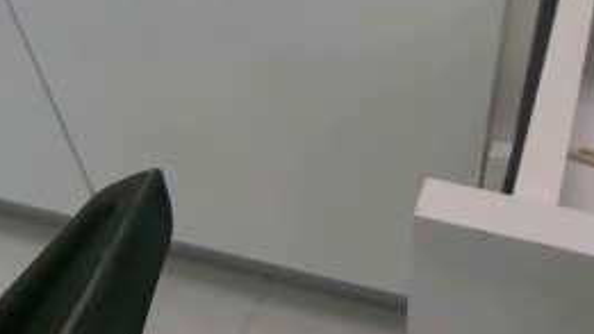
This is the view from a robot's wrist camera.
pixel (481, 107) depth (from camera) = 0.487 meters
measured depth of pixel (456, 76) = 0.478 meters
pixel (146, 153) range from camera = 0.639 meters
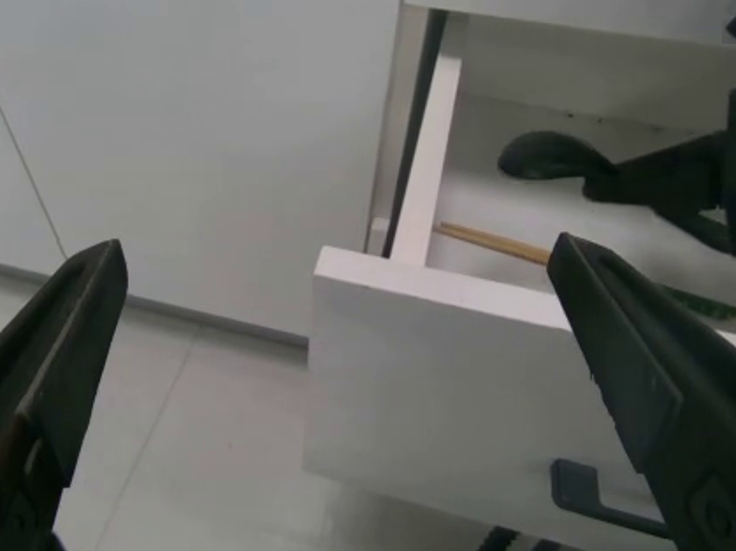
pixel (494, 490) depth (from camera) = 0.327 meters
measured depth of the chopsticks @ (494, 239) = 0.477 meters
pixel (666, 92) range from camera = 0.582 meters
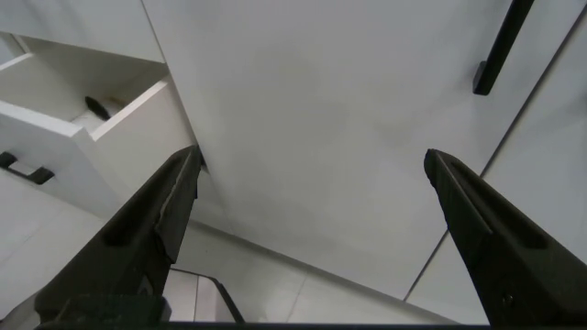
pixel (556, 186) depth (from camera) = 0.304 meters
measured depth of pixel (519, 71) = 0.242 meters
pixel (28, 96) range from camera = 0.511 meters
